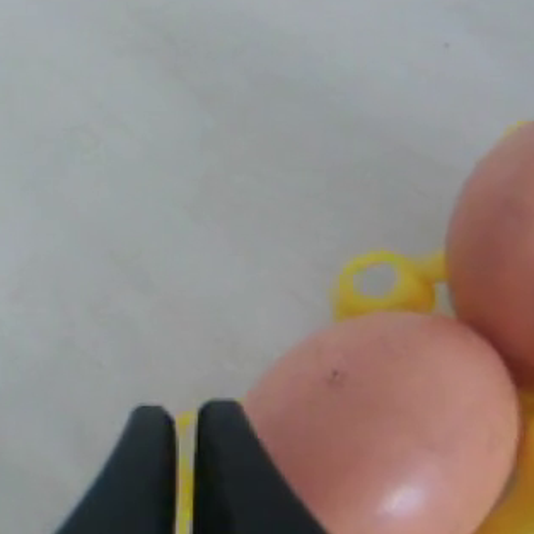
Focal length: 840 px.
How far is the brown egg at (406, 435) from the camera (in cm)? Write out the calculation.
Physical size ≈ 3.8 cm
Opposite edges: (322, 330), (478, 525)
Size in the image = √((478 - 322)² + (525 - 330)²) = 250 px
Depth = focal length · physical size / size in the image = 840 · 3.8 / 250 = 12.8 cm
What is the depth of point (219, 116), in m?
0.27
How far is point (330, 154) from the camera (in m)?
0.24
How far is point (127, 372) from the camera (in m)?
0.23
